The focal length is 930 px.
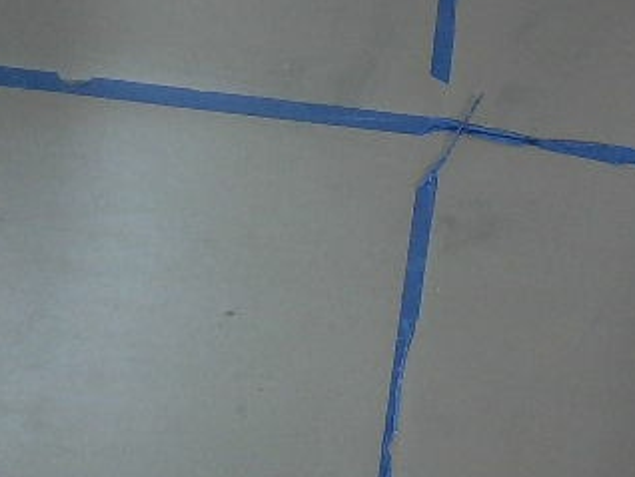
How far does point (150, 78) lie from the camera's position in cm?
47.0

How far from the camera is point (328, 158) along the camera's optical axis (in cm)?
46.9

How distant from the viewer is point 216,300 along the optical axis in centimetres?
49.0

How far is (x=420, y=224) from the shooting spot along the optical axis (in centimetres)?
47.1

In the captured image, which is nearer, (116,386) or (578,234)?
(578,234)

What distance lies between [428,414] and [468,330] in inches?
1.97

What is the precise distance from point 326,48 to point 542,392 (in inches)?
8.26

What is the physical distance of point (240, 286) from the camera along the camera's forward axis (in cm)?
48.8

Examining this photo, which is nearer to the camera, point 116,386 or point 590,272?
point 590,272

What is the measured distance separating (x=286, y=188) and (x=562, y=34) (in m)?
0.16

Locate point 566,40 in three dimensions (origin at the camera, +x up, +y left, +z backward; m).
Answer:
(0.098, -0.123, -0.445)

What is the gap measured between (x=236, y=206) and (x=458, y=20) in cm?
14.6

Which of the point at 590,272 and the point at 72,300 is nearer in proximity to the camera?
the point at 590,272

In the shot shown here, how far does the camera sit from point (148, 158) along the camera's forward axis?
47.9 cm

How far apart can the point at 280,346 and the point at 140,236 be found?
0.09 metres

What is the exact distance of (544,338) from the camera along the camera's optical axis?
477 millimetres

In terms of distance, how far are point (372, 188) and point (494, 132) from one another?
0.222 feet

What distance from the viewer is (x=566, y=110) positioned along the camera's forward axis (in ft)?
1.48

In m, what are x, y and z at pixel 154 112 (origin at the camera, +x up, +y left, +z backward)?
(0.064, 0.081, -0.474)

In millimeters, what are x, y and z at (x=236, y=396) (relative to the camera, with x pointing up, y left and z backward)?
(-82, 42, -500)

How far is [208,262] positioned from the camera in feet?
1.60
